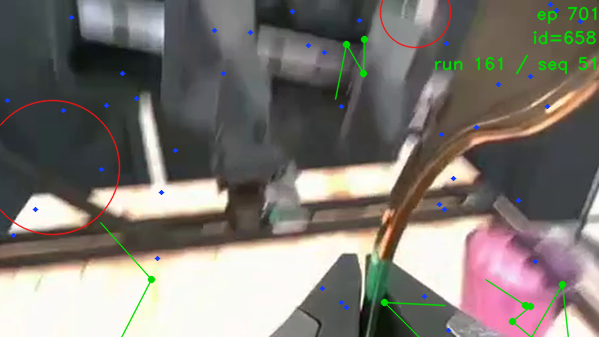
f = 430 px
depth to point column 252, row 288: 53.3 cm
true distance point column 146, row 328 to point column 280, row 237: 21.4 cm
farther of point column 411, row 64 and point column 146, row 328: point column 146, row 328
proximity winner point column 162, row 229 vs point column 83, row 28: point column 83, row 28
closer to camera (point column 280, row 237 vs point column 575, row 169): point column 280, row 237
